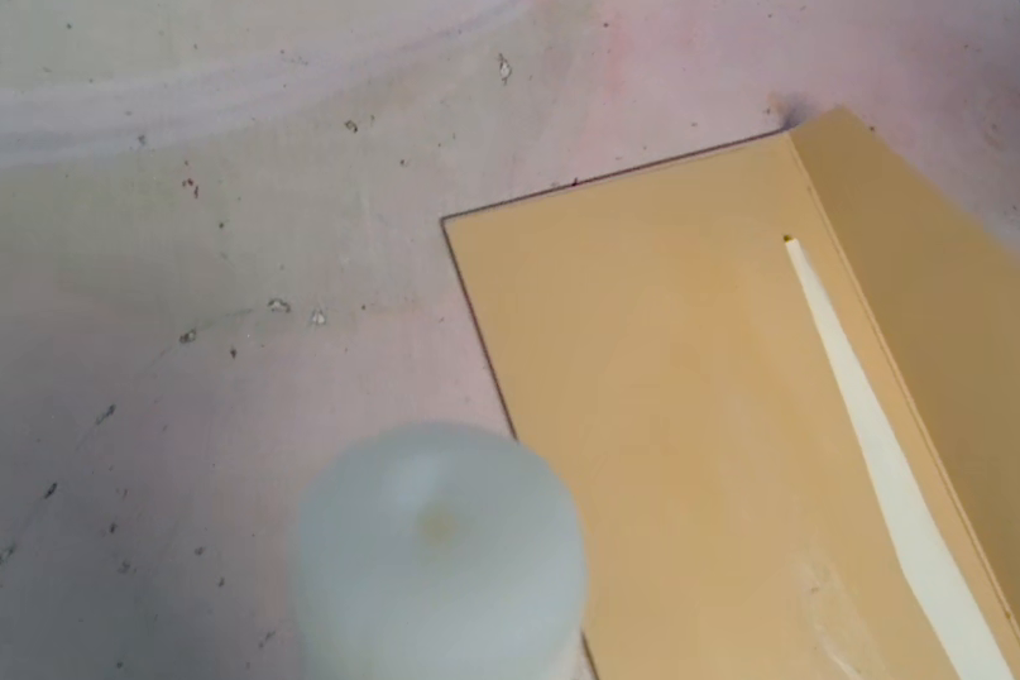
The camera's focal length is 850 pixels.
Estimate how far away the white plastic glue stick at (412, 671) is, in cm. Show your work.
Real size: about 2.1 cm
Endpoints: (303, 670), (573, 673)
Size in pixels = sqrt((573 - 303)^2 + (673 - 670)^2) = 270 px
Depth = focal length * real size / size in pixels = 850 * 2.1 / 270 = 6.6 cm
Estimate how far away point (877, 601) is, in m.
0.21
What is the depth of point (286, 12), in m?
0.23
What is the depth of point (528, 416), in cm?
20.1
